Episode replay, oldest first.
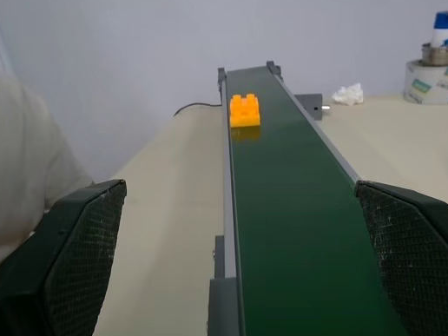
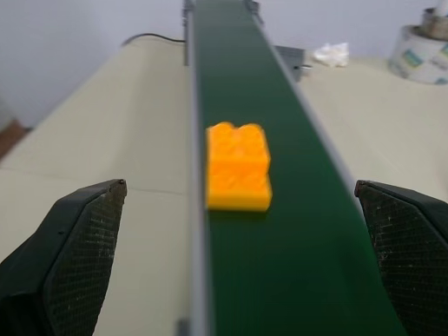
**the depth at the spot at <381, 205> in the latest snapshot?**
90 mm.

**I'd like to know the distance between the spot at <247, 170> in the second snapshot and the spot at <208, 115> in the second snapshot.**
They're about 85 mm apart.

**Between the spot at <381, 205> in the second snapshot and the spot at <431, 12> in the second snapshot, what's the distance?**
Somewhere around 529 mm.

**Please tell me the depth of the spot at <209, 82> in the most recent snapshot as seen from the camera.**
Its depth is about 284 mm.

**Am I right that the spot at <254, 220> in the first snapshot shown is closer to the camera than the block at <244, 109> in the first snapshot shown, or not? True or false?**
true

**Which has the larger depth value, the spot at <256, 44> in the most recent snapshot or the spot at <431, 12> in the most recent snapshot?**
The spot at <431, 12> in the most recent snapshot.

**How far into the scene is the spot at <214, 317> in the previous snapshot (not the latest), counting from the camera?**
131 mm or so.

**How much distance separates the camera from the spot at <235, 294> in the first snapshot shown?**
It's about 142 mm away.

